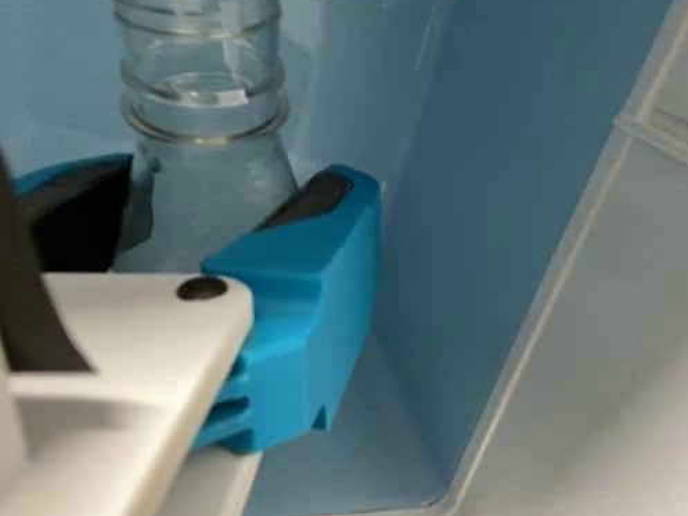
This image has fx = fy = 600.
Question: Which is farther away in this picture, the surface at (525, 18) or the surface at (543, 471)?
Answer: The surface at (525, 18)

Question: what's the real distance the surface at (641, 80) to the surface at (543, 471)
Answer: Roughly 4.5 inches

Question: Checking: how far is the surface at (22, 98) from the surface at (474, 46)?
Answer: Roughly 6.7 inches

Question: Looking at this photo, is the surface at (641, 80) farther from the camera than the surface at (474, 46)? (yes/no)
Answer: No

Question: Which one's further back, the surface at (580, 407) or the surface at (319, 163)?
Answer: The surface at (319, 163)

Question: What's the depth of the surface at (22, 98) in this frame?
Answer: Roughly 9.1 inches

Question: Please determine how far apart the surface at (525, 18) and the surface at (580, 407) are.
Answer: Roughly 5.2 inches

